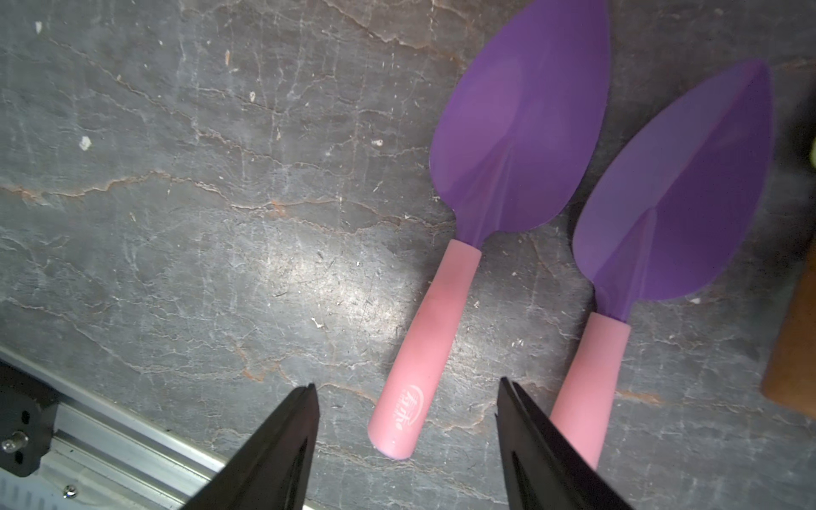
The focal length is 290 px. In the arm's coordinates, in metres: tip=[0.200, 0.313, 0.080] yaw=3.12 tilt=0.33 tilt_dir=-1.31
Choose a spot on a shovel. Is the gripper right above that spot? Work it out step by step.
Shovel: at (424, 348)
Going straight down, the gripper lands at: (412, 343)
Offset right in the picture: about 0.006 m
Offset up in the picture: about -0.002 m
Picture right, in the arm's axes = (cos(yaw), sin(yaw)) = (cos(3.12), sin(3.12)) = (-1.000, 0.022)
Picture up, in the arm's axes = (-sin(yaw), cos(yaw)) = (-0.022, -1.000)
Move = offset right * picture right + offset up * picture up = 0.006 * (-1.000, 0.022) + (-0.002) * (-0.022, -1.000) = (-0.006, 0.002) m
Target = tip + move = (0.200, 0.313) + (-0.006, 0.002) = (0.194, 0.315) m
Length of the move = sqrt((-0.006)^2 + 0.002^2) = 0.006 m
Lined up (within 0.02 m)? 0.006 < 0.02, so yes
